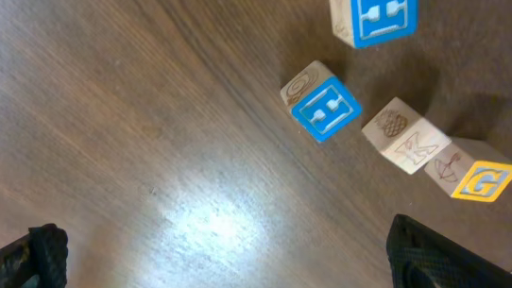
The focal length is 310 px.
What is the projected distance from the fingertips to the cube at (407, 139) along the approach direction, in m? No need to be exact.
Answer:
0.09 metres
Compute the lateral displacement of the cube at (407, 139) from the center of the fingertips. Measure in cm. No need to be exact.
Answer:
11 centimetres to the right
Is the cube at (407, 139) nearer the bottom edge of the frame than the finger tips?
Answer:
no
